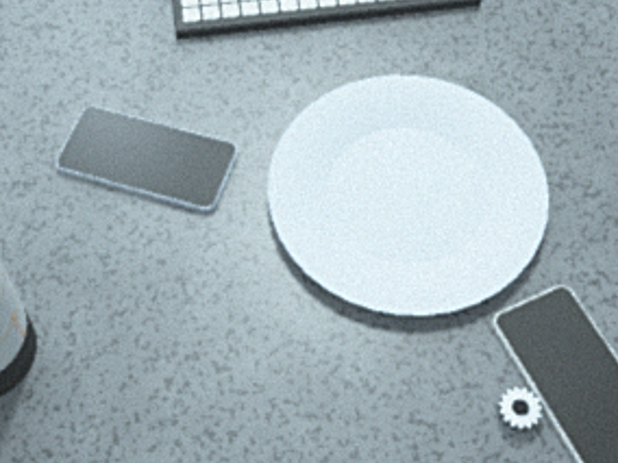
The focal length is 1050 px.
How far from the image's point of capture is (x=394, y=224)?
0.907m

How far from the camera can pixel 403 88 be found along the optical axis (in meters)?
0.965

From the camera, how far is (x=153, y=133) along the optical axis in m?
0.946

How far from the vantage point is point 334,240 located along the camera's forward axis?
2.938 feet

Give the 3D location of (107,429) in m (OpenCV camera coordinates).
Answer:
(-0.155, 0.152, 0.824)

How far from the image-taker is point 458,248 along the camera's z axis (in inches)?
35.28

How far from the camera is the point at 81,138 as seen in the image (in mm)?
943

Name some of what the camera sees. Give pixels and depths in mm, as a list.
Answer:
- plate (408, 194): 922 mm

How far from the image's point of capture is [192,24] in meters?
1.000

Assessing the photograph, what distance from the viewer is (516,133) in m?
0.939
